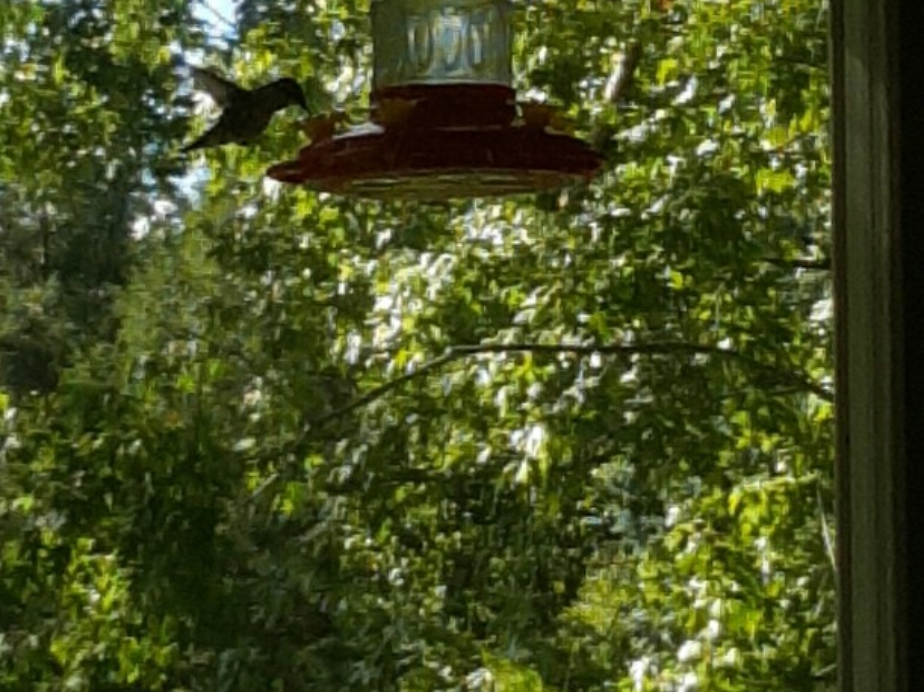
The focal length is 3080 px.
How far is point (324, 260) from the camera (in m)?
1.642
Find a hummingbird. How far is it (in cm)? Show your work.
Position in the image: (241, 106)
Opposite edges: (186, 142), (303, 94)
Span in the image = √((303 − 186)² + (142 − 94)²) = 126 px
True span ≈ 6.6 cm
Depth = focal length × true span ÷ span in the image = 3080 × 6.6 ÷ 126 = 161.3 cm
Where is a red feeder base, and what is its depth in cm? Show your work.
Position in the image: (443, 150)
Opposite edges: (269, 168), (592, 147)
Span in the image = √((592 − 269)² + (168 − 147)²) = 324 px
True span ≈ 16.1 cm
Depth = focal length × true span ÷ span in the image = 3080 × 16.1 ÷ 324 = 153.0 cm
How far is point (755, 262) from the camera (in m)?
1.760
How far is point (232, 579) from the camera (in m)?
1.588
